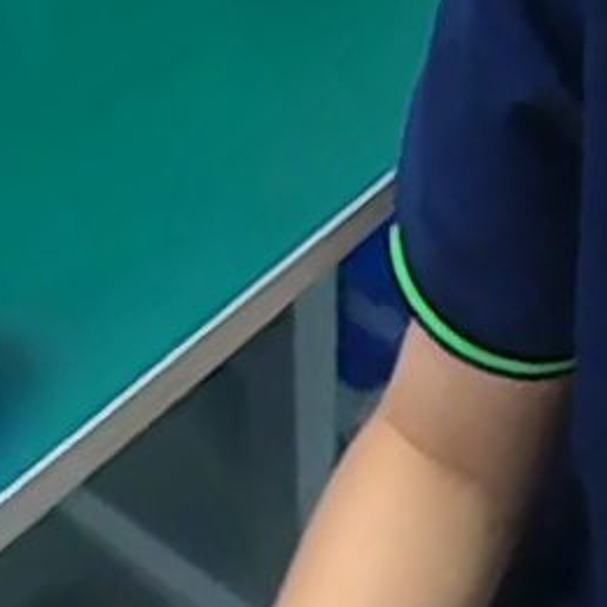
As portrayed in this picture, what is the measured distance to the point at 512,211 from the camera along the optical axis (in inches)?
14.04

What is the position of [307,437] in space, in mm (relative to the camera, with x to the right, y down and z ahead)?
(2, 85, 840)

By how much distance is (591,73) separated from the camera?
311 millimetres

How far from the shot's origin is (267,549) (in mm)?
1029

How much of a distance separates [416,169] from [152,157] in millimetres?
405

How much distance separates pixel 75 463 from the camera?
0.407 meters

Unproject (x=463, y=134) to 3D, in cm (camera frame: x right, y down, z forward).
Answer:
(4.3, -4.5, 35.4)

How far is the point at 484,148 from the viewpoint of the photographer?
1.155ft

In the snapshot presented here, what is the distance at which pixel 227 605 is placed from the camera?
1024 mm

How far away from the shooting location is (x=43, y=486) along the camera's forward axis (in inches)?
15.56

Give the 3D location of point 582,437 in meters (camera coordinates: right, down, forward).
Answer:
(0.078, 0.038, 0.369)

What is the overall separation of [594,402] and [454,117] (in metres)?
0.086

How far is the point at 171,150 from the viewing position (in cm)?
78.8

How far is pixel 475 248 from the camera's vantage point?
0.373 m

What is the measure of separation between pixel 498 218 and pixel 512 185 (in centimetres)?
1.3

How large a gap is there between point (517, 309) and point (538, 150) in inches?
2.15
